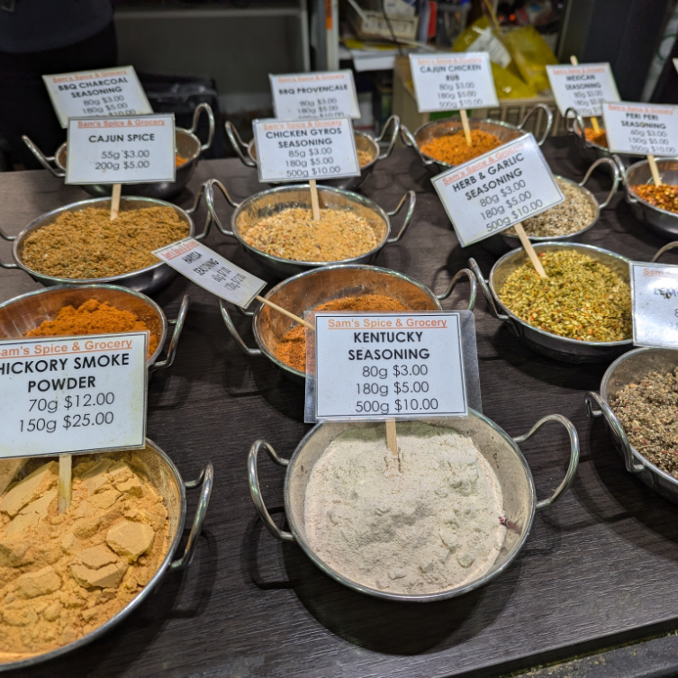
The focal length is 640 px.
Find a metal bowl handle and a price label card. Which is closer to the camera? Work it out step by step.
Metal bowl handle: pixel (199, 515), depth: about 40.7 cm
Price label card: pixel (59, 395), depth: about 46.7 cm
Compare the depths: 40.7 < 46.7
Closer to the camera: metal bowl handle
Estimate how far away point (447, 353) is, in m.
0.507
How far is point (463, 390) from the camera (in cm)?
49.7
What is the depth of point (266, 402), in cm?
58.4
